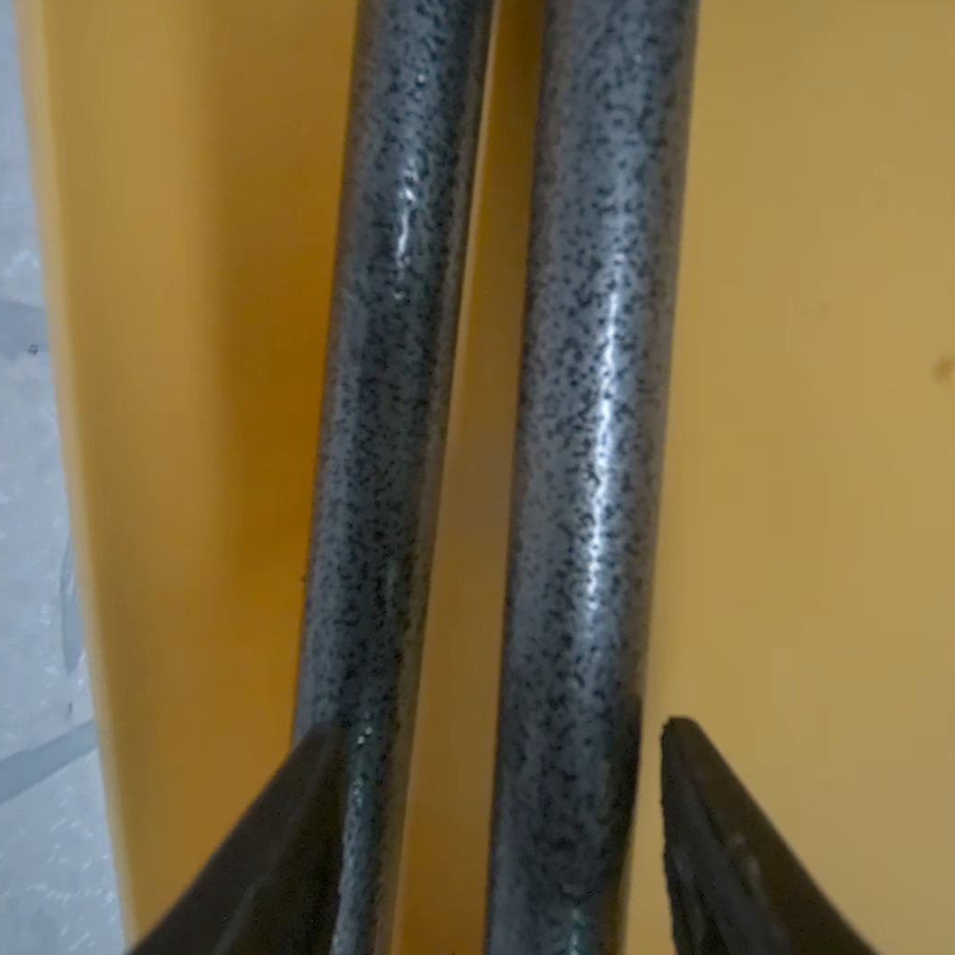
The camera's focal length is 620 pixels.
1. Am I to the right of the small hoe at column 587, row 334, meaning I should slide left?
nope
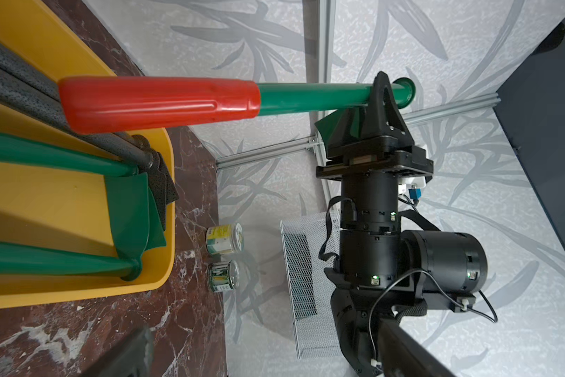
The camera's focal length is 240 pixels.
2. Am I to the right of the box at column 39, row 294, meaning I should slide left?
yep
